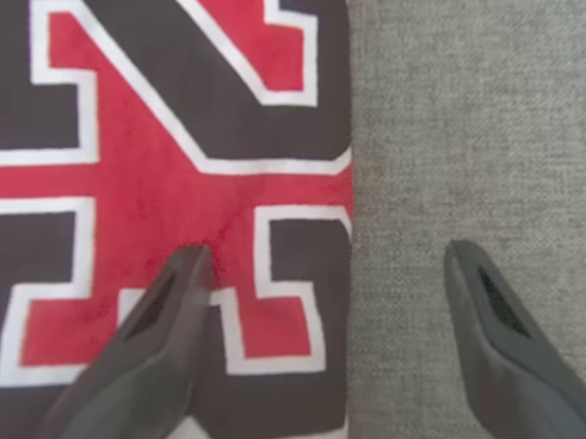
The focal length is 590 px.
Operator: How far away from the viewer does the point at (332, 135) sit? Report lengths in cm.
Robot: Close to 10.7 centimeters.
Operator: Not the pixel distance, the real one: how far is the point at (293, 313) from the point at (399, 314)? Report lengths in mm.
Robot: It's about 28 millimeters.
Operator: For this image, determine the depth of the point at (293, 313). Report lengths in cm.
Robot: About 10.0 centimeters.
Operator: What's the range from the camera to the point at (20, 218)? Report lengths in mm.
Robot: Around 100 millimeters.
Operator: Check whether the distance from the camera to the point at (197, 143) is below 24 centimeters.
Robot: Yes.
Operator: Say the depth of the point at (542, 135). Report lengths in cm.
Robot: The point at (542, 135) sits about 11.4 centimeters away.
